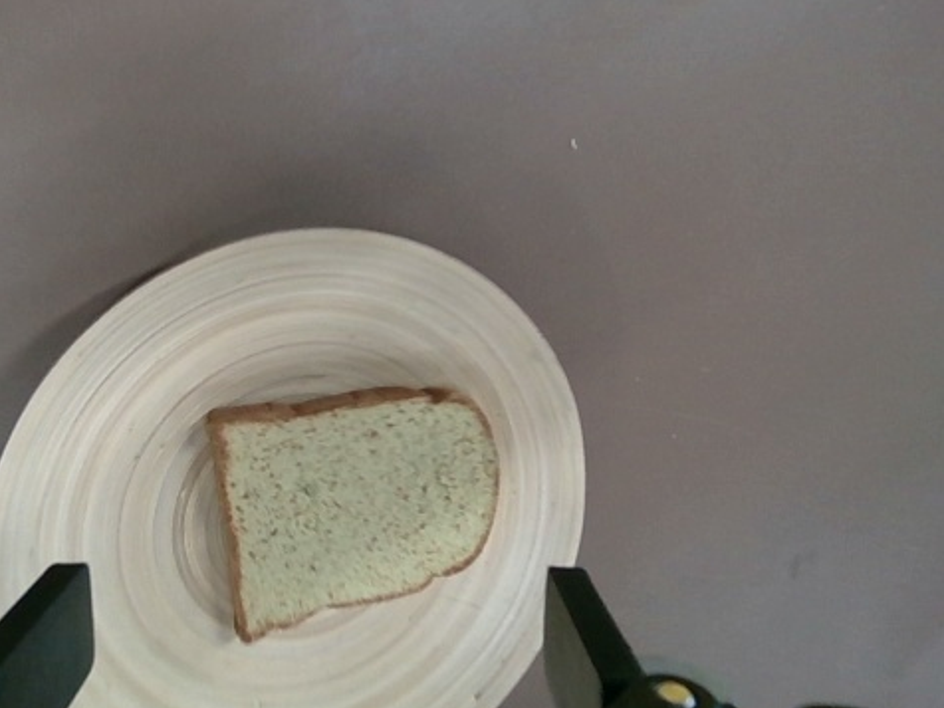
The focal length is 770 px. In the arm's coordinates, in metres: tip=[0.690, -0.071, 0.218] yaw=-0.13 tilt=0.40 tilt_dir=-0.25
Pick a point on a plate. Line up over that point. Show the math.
Plate: at (350, 699)
Spot straight below the gripper: (169, 406)
Error right in the image ≈ 0.085 m
Error up in the image ≈ -0.172 m
Image right, in the arm's axes = (cos(yaw), sin(yaw)) = (cos(-0.13), sin(-0.13)) = (0.992, -0.130)
Image up, in the arm's axes = (-sin(yaw), cos(yaw)) = (0.130, 0.992)
Move = error right × image right + error up × image up = 0.085 × (0.992, -0.130) + (-0.172) × (0.130, 0.992) = (0.062, -0.182) m
Goal = tip + move = (0.690, -0.071) + (0.062, -0.182) = (0.752, -0.253) m
Length of the move = √(0.062² + (-0.182)²) = 0.192 m
Lined up before moving (within 0.02 m)? 0.192 ≥ 0.02, so no
